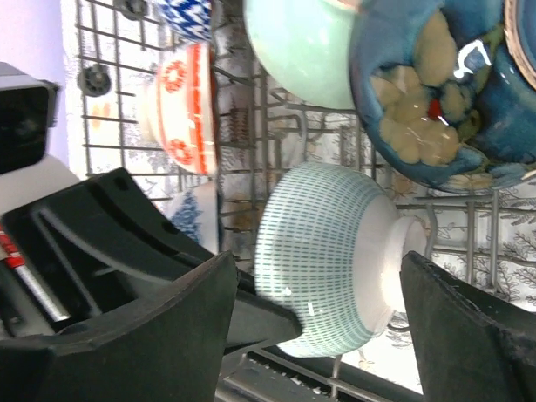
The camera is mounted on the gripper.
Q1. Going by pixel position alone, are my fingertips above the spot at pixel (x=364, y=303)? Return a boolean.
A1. True.

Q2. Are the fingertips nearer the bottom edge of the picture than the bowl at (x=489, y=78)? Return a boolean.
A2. True.

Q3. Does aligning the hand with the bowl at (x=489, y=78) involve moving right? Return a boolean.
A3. True

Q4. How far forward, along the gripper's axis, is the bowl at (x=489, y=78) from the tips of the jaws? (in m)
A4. Roughly 0.035 metres.

